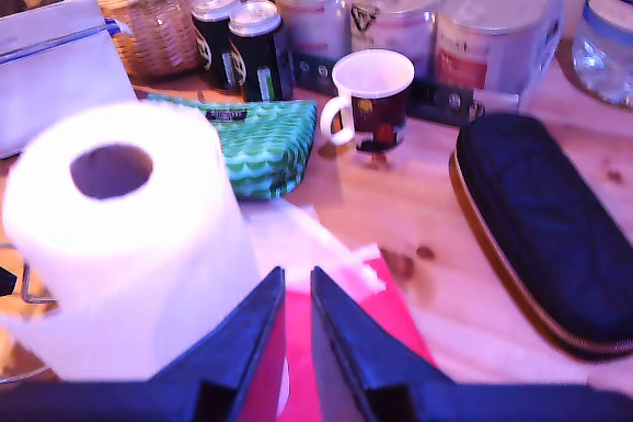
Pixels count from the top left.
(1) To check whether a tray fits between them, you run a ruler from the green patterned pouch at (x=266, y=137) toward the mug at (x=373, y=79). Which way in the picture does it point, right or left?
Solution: right
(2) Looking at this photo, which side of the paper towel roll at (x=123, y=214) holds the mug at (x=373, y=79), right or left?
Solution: right
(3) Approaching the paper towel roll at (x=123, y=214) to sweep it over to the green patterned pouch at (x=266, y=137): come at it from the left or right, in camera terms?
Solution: left
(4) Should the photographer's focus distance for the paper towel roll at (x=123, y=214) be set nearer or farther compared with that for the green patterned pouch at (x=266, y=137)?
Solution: nearer
